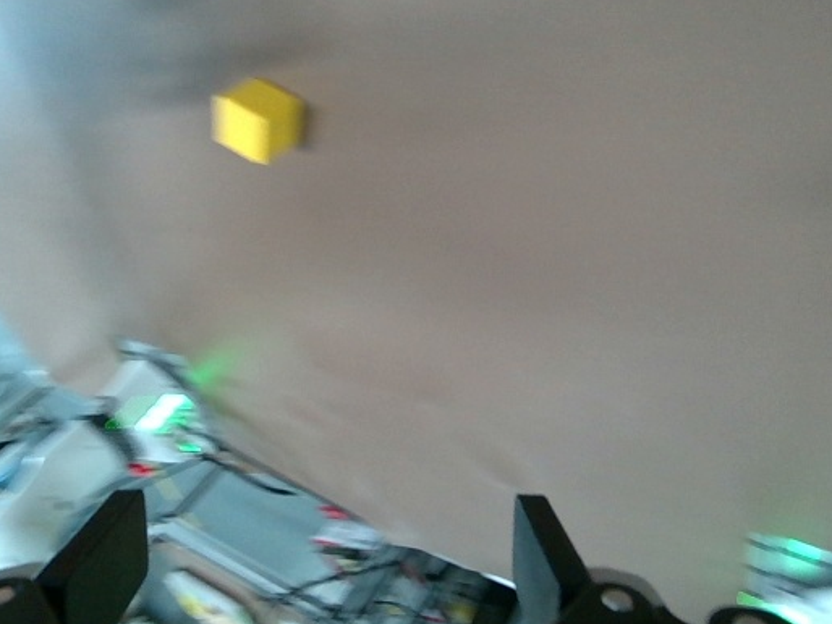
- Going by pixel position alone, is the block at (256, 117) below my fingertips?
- No.
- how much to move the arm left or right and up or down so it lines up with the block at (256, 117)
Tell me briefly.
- Roughly 8.5 centimetres left and 15.3 centimetres up.
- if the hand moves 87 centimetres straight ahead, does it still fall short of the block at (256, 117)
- No.
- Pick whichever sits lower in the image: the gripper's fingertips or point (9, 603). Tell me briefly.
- In the image, point (9, 603) appears lower than the gripper's fingertips.
